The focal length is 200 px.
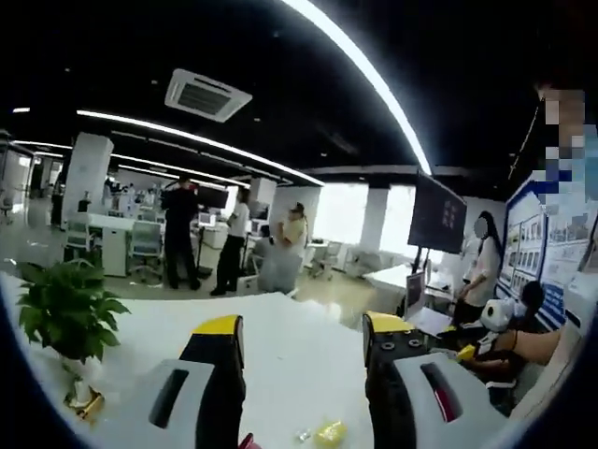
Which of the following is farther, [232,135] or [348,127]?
[232,135]

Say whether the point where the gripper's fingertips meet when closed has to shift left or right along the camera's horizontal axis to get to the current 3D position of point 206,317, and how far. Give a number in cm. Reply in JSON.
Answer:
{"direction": "left", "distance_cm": 45.4}

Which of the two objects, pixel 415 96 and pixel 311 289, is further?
pixel 311 289

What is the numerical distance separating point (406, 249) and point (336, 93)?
3.958m

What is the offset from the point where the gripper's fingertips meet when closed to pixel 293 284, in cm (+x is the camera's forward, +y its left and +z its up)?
(199.3, 9.4, -61.7)

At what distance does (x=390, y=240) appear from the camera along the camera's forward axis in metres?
4.759

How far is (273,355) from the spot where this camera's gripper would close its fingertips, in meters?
0.699

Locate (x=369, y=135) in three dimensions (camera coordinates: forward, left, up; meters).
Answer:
(2.903, -1.105, 1.468)

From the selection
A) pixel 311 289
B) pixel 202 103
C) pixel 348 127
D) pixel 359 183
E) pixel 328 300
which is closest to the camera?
pixel 202 103

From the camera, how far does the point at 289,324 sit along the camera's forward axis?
3.040ft

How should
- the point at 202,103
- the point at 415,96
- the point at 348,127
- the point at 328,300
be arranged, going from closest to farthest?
the point at 415,96
the point at 202,103
the point at 348,127
the point at 328,300

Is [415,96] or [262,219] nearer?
[415,96]

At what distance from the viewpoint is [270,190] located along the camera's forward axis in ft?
23.462

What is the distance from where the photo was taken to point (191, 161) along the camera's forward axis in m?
5.343

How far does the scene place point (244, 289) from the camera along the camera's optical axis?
6.945ft

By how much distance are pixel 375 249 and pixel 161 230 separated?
481.3 centimetres

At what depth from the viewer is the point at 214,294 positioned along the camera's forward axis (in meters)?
2.602

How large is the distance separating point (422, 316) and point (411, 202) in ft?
14.344

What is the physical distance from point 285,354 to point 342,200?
546.1 centimetres

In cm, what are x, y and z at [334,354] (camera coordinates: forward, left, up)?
(70.3, -13.4, -55.6)

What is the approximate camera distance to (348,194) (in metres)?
5.756

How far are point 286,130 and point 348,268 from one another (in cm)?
373.4

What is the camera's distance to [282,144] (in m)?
3.791

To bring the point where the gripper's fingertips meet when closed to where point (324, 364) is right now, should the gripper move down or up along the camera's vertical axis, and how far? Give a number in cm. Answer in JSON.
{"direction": "down", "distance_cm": 49.8}

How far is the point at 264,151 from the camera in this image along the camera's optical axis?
421.2 centimetres

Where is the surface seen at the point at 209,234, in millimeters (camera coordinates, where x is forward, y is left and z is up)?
(5631, 2860, -309)

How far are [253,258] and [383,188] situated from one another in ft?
12.863
